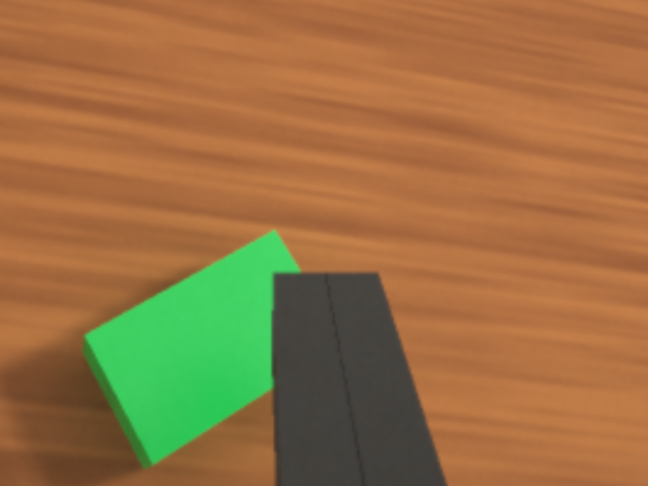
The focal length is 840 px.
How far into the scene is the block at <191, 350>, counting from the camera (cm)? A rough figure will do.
16
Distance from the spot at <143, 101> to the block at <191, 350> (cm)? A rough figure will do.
6
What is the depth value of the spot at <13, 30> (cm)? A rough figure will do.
19
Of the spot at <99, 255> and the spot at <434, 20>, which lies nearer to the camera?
spot at <99, 255>
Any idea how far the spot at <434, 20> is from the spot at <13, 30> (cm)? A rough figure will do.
11
